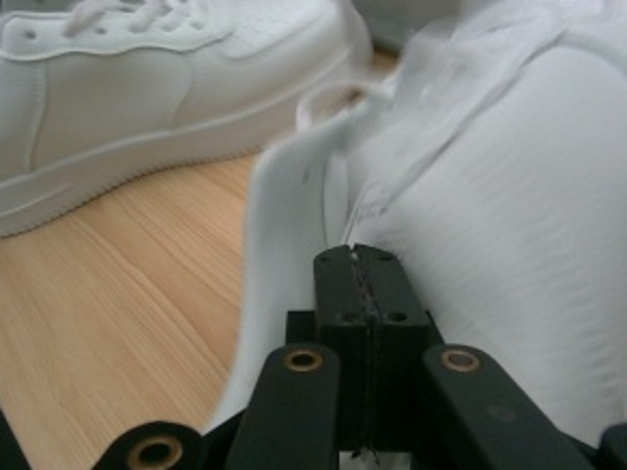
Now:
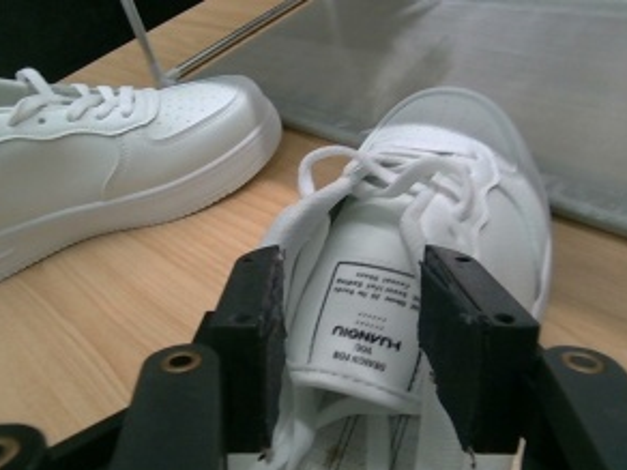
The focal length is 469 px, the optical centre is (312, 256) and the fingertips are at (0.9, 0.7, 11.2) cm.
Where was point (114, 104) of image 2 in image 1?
[184, 13]
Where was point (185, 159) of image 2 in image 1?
[266, 82]
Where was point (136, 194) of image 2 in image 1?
[208, 122]
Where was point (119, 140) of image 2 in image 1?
[190, 57]
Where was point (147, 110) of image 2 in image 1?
[222, 21]
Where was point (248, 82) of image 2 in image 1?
out of view
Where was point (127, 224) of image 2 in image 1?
[194, 157]
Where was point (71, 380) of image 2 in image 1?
[146, 334]
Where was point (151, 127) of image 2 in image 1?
[228, 42]
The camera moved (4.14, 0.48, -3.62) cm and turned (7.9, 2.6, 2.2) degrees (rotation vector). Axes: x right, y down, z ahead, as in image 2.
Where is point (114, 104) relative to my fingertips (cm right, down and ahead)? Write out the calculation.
In image 1: (184, 13)
Lens distortion: small
With the camera's turn undone = (184, 13) rotated by (-7.9, -2.6, -2.2) degrees = (161, 93)
Shift in x = 161 - 114 = 47 px
Pixels from centre = 161 - 312 = -151 px
Depth = (focal length × move right - pixels from centre × move ahead) / shift = (469 × 4.14 - (-151) × (-3.62)) / 47 = (1941.66 - 546.62) / 47 = 1395.04 / 47 = 29.7 cm
Right of the camera = (x - centre x) × depth / focal length = (114 - 312) × 29.7 / 469 = -12.5 cm
Down from the camera = (y - centre y) × depth / focal length = (104 - 256) × 29.7 / 469 = -9.6 cm
Offset = (right, down, depth) - fingertips = (-12.5, -9.6, 29.7) - (0.9, 0.7, 11.2) = (-13.4, -10.3, 18.5) cm
If I closed now, would that point be between the fingertips? no
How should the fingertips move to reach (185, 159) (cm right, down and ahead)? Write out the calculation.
In image 1: (266, 82)
Lens distortion: small
With the camera's turn undone = (266, 82) rotated by (-7.9, -2.6, -2.2) degrees = (241, 154)
Shift in x = 241 - 185 = 56 px
Pixels from centre = 241 - 312 = -71 px
Depth = (focal length × move right - pixels from centre × move ahead) / shift = (469 × 4.14 - (-71) × (-3.62)) / 56 = (1941.66 - 257.02) / 56 = 1684.64 / 56 = 30.1 cm
Right of the camera = (x - centre x) × depth / focal length = (185 - 312) × 30.1 / 469 = -8.2 cm
Down from the camera = (y - centre y) × depth / focal length = (159 - 256) × 30.1 / 469 = -6.2 cm
Offset = (right, down, depth) - fingertips = (-8.2, -6.2, 30.1) - (0.9, 0.7, 11.2) = (-9.1, -6.9, 18.9) cm
If I closed now, would that point be between the fingertips? no
